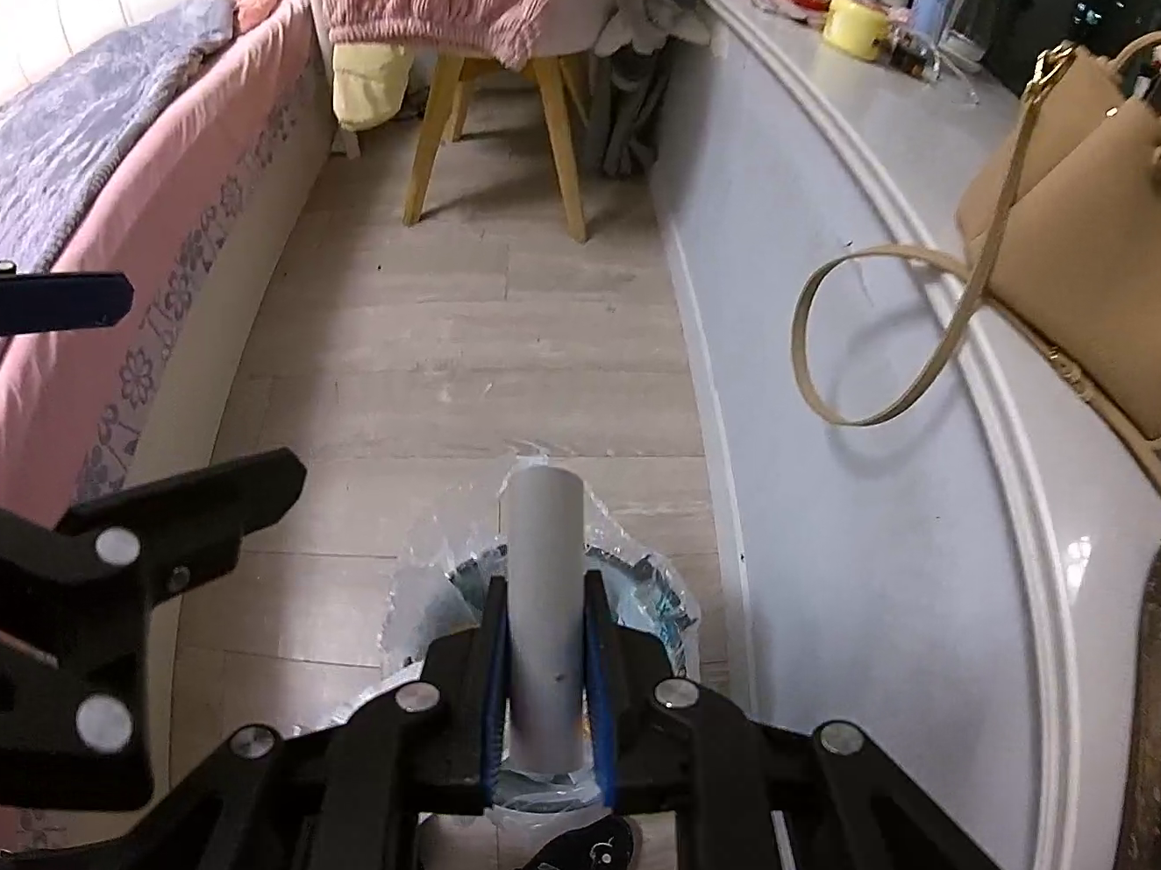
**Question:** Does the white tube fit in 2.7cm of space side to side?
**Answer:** yes

